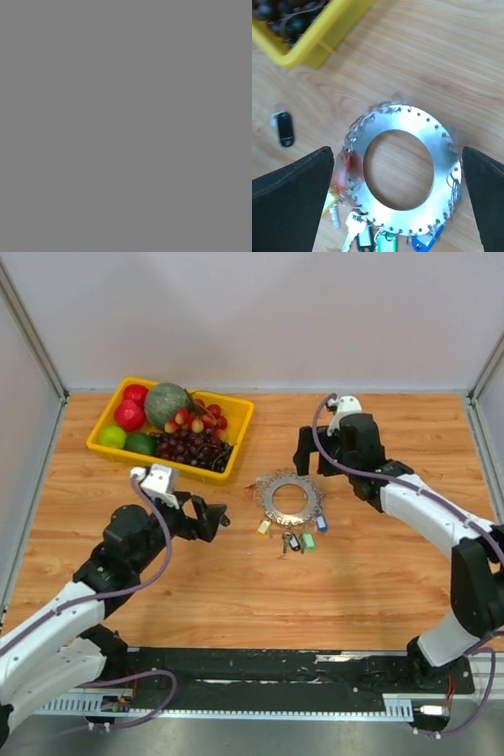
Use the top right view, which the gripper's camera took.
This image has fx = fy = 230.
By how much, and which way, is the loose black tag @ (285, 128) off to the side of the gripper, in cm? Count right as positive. -14.9
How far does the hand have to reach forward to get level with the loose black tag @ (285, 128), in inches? 4.3
